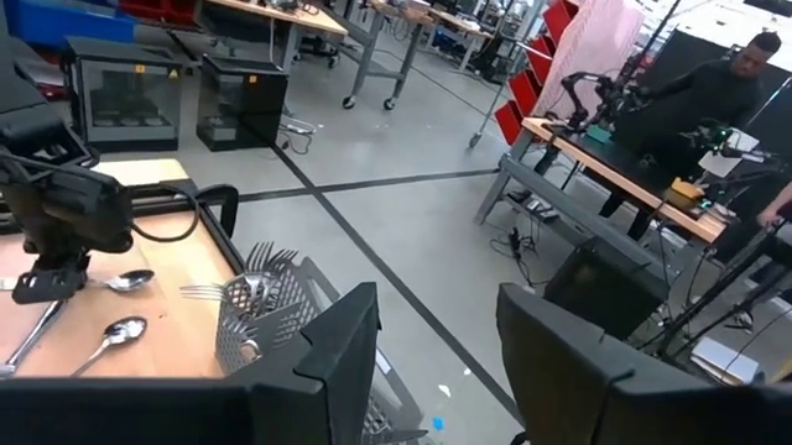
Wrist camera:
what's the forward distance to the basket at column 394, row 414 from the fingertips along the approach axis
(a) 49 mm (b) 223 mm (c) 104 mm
(b)
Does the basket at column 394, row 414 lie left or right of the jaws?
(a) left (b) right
(a)
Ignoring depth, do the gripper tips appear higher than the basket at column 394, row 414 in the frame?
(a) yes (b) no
(a)
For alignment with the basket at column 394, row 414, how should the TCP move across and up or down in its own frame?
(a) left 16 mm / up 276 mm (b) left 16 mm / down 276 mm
(b)
